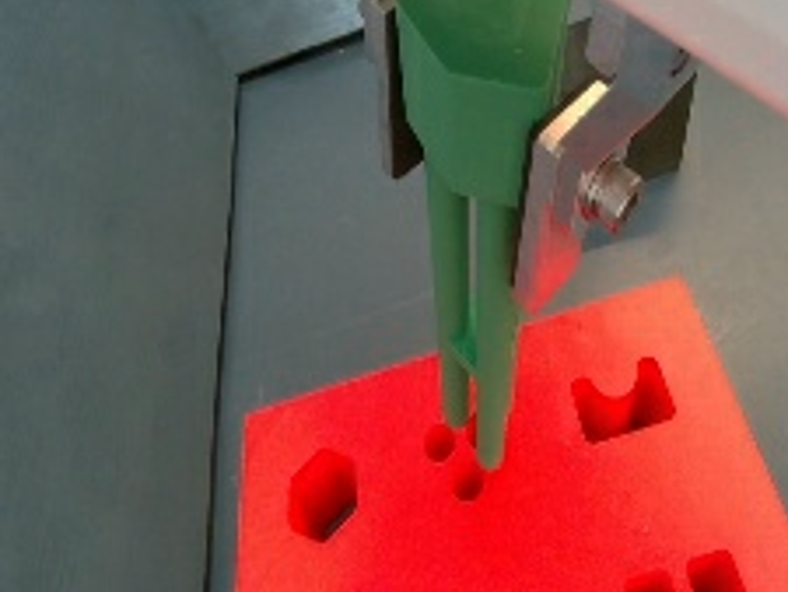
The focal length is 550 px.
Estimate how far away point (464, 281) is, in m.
0.174
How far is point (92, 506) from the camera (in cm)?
27.2
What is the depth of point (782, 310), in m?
0.314
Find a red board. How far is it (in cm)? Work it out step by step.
Pixel: (632, 530)
Edge pixels: (243, 521), (786, 521)
Span in pixels = 786 − 243 = 543 px
Actual span ≈ 23.2 cm
Depth = focal length × actual span ÷ span in pixels = 550 × 23.2 ÷ 543 = 23.5 cm
